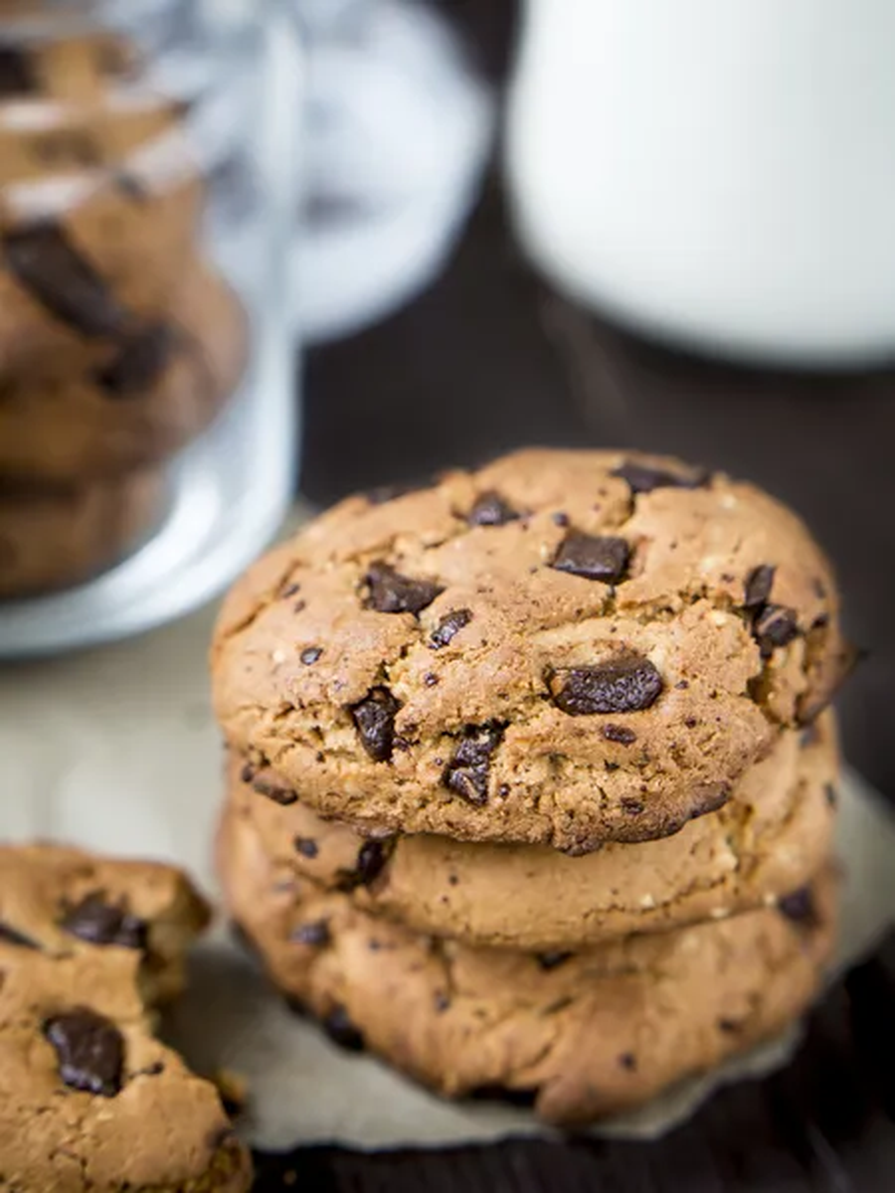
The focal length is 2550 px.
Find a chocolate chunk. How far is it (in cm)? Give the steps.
Location: (607, 686)
Opposite edges: (551, 692), (661, 681)
Apparent size = √((661 − 551)² + (692 − 681)²) = 111 px
Real size ≈ 1.3 cm
Depth = focal length × real size ÷ apparent size = 2550 × 1.3 ÷ 111 = 29.9 cm
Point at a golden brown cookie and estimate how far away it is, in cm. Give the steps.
Location: (530, 649)
Opposite edges: (213, 684), (834, 619)
Apparent size = √((834 − 213)² + (684 − 619)²) = 624 px
Real size ≈ 7.4 cm
Depth = focal length × real size ÷ apparent size = 2550 × 7.4 ÷ 624 = 30.2 cm
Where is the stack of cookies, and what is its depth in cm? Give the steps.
Location: (541, 774)
Opposite edges: (536, 1108), (541, 452)
Apparent size = √((541 − 536)² + (1108 − 452)²) = 656 px
Real size ≈ 8.0 cm
Depth = focal length × real size ÷ apparent size = 2550 × 8.0 ÷ 656 = 31.1 cm
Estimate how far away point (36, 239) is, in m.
0.375
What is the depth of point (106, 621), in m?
0.403
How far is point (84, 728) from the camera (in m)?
0.394
